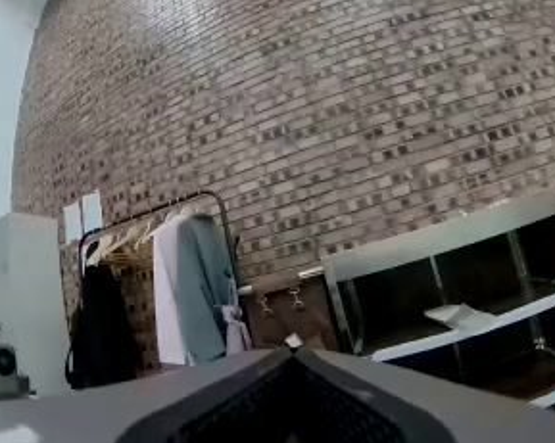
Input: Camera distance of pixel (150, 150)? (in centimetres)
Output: 175 cm
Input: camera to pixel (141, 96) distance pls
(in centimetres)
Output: 185 cm
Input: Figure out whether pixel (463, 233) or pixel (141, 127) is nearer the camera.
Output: Pixel (463, 233)
